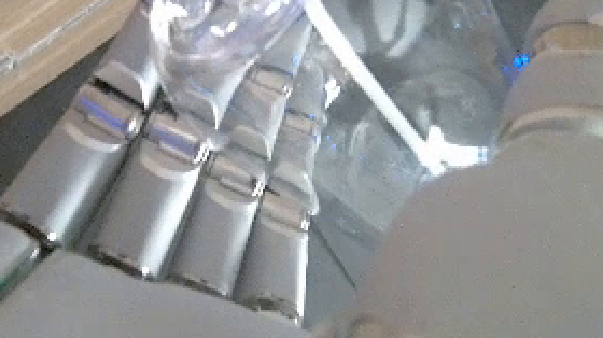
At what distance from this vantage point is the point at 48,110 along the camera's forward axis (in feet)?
1.681

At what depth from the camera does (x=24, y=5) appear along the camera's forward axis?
0.168m

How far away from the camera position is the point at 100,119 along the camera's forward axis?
99 millimetres

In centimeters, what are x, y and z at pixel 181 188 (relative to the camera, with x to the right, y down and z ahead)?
(-2.8, 0.4, 10.6)

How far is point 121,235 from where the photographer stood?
93 mm

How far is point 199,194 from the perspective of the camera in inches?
4.34

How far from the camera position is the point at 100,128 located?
3.86 inches

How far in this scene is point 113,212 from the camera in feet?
0.311

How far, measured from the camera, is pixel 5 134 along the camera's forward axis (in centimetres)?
49.4

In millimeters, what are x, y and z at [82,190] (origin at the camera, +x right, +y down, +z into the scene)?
(-44, 4, 90)

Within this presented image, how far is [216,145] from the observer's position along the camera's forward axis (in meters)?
0.114
